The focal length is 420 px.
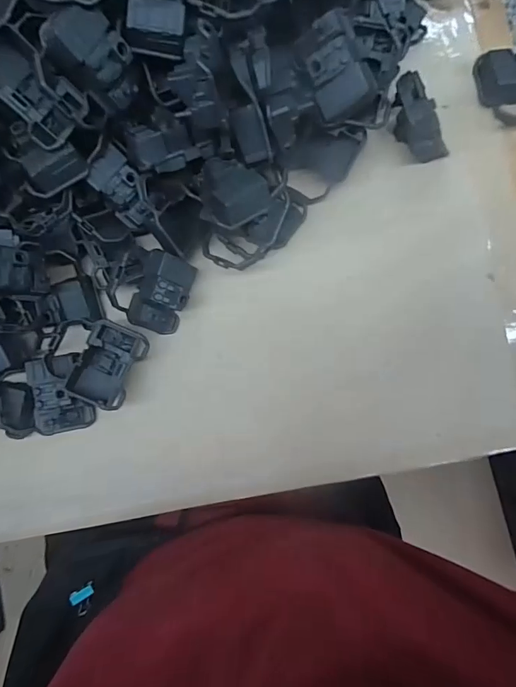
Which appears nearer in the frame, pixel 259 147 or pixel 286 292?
pixel 259 147

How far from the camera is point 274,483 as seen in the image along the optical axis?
39.2 centimetres

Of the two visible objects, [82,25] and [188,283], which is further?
[188,283]

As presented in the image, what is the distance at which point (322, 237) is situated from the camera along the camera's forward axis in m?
0.39

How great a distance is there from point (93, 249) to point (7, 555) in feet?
3.51

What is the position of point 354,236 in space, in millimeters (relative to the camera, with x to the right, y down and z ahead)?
(91, -101, 392)

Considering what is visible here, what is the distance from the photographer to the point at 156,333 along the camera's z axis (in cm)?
38.3

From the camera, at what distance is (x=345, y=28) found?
306 millimetres

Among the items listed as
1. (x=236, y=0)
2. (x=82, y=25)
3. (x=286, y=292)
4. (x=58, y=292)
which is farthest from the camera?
(x=286, y=292)

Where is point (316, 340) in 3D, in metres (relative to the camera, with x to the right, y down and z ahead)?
(0.058, -0.003, 0.407)

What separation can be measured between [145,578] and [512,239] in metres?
0.42

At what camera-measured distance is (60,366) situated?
362 mm

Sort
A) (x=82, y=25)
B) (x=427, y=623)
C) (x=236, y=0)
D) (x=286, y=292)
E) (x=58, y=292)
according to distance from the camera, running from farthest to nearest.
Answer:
1. (x=286, y=292)
2. (x=58, y=292)
3. (x=236, y=0)
4. (x=82, y=25)
5. (x=427, y=623)

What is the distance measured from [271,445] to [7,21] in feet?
1.25

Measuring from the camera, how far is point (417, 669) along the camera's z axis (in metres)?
0.18

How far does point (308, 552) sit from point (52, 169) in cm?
33.5

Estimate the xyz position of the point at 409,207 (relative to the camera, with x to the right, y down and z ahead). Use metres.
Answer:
(0.140, -0.126, 0.385)

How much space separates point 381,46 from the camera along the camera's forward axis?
0.32 m

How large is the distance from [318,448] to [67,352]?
247mm

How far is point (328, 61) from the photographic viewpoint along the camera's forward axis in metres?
0.30

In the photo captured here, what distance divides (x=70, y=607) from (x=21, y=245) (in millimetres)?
310

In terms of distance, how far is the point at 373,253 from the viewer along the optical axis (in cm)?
39.2
